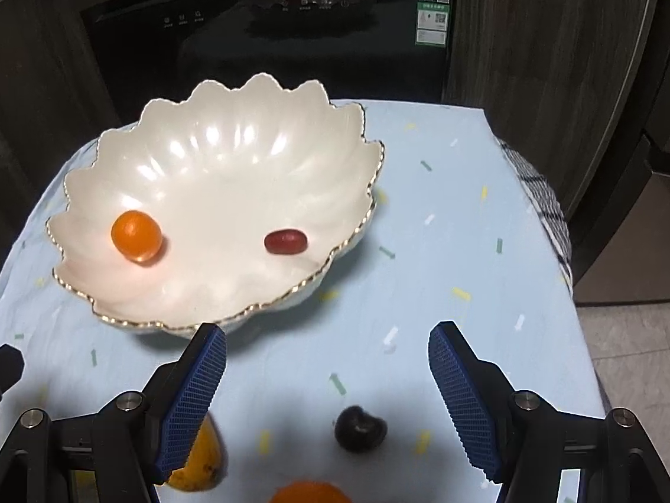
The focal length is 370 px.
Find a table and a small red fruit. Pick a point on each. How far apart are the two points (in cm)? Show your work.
Table: at (516, 272), depth ~ 25.8 cm
Small red fruit: at (286, 240), depth ~ 27.4 cm
Gap in the image plane ~ 18.0 cm
Depth gap = 27.4 - 25.8 = 1.6 cm
Straight-line distance = sqrt(gap in the image plane**2 + depth gap**2) = sqrt(18.0**2 + 1.6**2) = 18.1 cm
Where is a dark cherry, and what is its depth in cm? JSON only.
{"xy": [361, 428], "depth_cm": 18.1}
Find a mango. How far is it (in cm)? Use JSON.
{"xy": [202, 460], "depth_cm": 16.7}
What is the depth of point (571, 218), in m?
0.667
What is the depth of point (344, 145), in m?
0.312
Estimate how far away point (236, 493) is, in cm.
17.4
